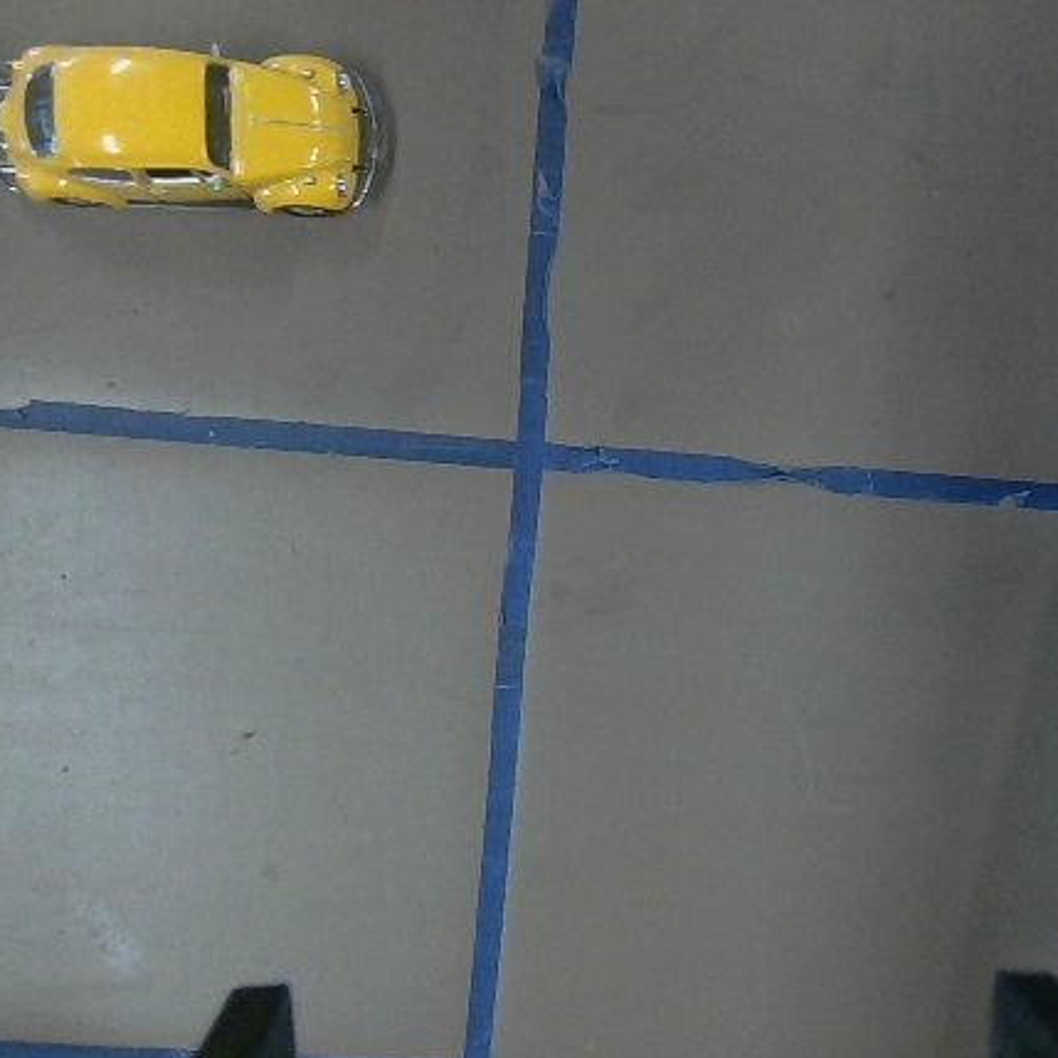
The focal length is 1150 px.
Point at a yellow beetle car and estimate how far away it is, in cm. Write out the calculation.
Location: (92, 124)
Edge pixels: (179, 205), (187, 52)
Apparent size = sqrt((187 - 179)**2 + (205 - 52)**2) = 153 px
Actual size ~ 4.7 cm
Distance from the camera = focal length * actual size / apparent size = 1150 * 4.7 / 153 = 35.3 cm
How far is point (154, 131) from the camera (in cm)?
35.9
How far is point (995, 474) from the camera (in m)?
0.419
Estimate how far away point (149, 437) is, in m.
0.404
